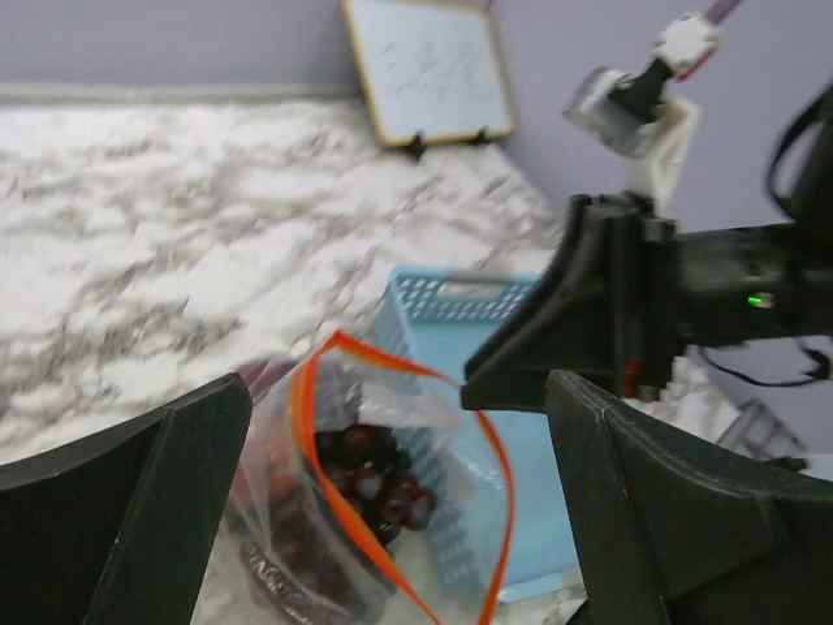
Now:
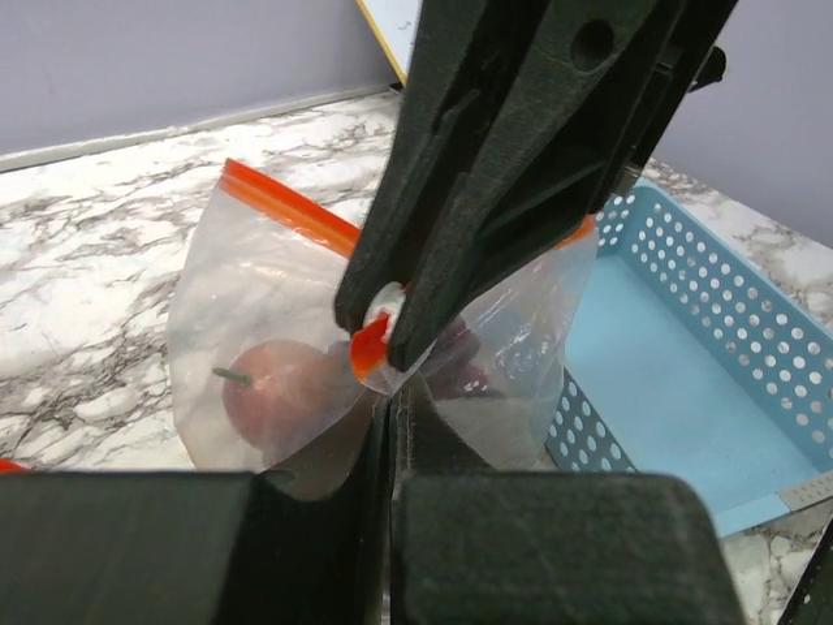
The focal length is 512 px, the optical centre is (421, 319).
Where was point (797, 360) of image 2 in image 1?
hidden
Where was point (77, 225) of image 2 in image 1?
[24, 194]
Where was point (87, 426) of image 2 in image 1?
[21, 418]
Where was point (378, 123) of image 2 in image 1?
[339, 137]
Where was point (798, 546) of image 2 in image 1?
[575, 594]
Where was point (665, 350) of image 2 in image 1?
[528, 423]
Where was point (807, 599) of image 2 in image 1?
out of view
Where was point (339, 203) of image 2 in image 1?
[287, 222]
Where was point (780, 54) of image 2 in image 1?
[686, 183]
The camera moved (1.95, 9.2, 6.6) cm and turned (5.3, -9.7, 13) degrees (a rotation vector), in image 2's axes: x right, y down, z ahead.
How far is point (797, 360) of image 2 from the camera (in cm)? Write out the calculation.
Same point in image 1: hidden, so can't triangulate
Depth ≈ 37.4 cm
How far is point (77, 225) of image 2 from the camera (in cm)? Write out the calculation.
Same point in image 1: (24, 194)
Lens distortion: small
Without the rotation = (24, 194) rotated by (-5.3, 9.7, -13) degrees = (140, 326)
Disparity in y = 326 - 225 = 101 px
Pixels from centre = 326 - 319 = 7 px
Depth = (focal length * move down - pixels from centre * move ahead) / disparity = (512 * 9.2 - 7 * 6.6) / 101 = (4710.4 - 46.2) / 101 = 4664.2 / 101 = 46.2 cm
